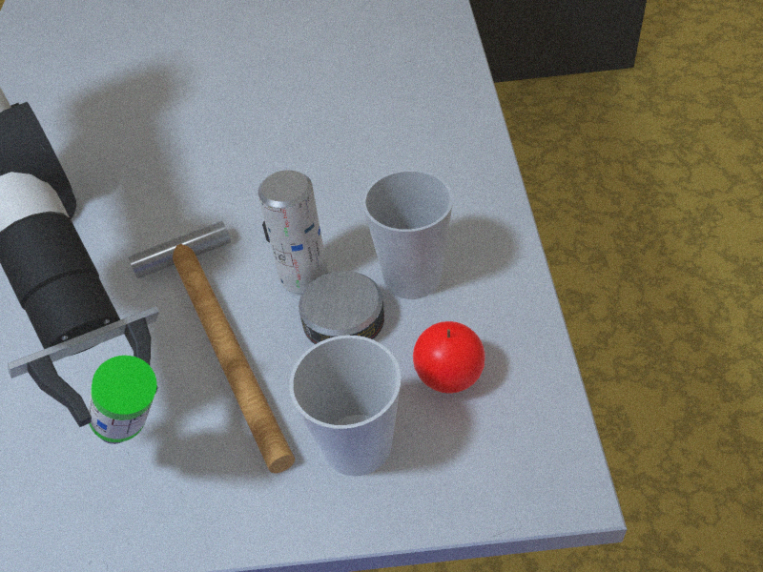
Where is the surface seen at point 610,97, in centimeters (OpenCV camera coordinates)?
(65.5, -53.8, 228.4)

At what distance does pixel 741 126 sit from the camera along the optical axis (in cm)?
216.3

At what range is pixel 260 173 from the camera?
991mm

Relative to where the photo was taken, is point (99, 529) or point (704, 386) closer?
point (99, 529)

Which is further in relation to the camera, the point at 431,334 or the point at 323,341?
the point at 431,334

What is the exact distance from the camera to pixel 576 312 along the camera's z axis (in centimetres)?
178.8

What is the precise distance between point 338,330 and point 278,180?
157 mm

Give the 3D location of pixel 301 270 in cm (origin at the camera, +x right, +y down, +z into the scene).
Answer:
(-8.2, -1.6, 82.4)

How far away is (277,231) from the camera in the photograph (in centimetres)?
78.4

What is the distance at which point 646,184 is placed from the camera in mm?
2041

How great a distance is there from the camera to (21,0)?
4.326 ft

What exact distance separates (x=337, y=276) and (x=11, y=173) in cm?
31.7

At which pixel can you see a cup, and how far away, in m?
(411, 248), 0.768 m

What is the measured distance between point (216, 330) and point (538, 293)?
0.333 meters

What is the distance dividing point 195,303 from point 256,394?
140 millimetres

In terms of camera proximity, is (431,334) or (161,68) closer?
(431,334)

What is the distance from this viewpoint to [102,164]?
3.360 ft

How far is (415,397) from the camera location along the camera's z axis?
0.762 m
